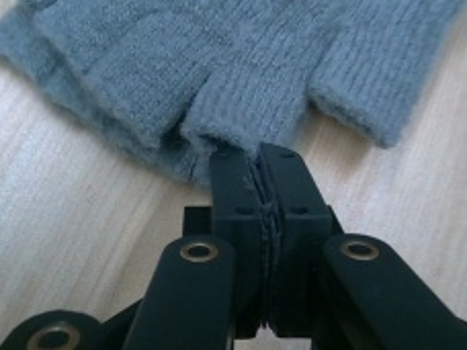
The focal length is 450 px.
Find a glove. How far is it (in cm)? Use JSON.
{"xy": [238, 37], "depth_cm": 11.5}
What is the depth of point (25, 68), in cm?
12.1
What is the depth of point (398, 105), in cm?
12.2
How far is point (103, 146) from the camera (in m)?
0.124
